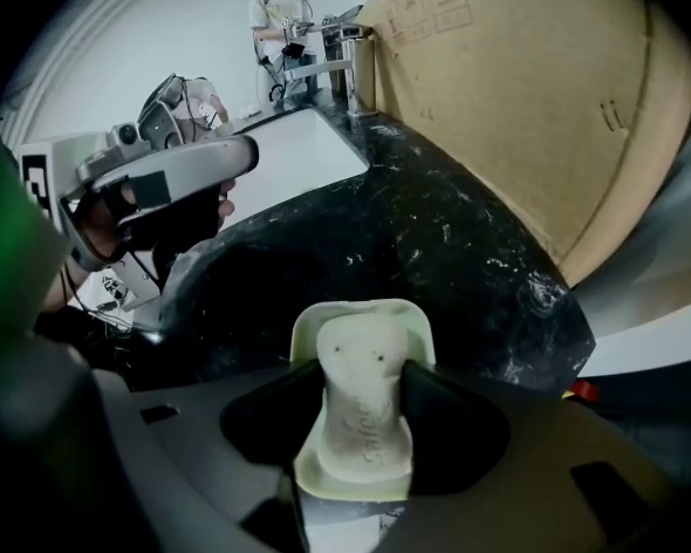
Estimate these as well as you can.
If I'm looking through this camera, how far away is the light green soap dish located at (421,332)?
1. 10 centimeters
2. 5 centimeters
1. 10 centimeters

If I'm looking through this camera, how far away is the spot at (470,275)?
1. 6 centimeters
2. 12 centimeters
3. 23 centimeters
2. 12 centimeters

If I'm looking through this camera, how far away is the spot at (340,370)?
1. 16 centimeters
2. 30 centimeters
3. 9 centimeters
3. 9 centimeters

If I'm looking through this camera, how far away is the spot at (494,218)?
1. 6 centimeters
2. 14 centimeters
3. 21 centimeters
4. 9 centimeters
2. 14 centimeters

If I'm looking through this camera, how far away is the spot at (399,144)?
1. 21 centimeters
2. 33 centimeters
1. 21 centimeters

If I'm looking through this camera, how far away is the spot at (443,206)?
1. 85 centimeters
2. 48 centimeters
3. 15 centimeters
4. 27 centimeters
3. 15 centimeters

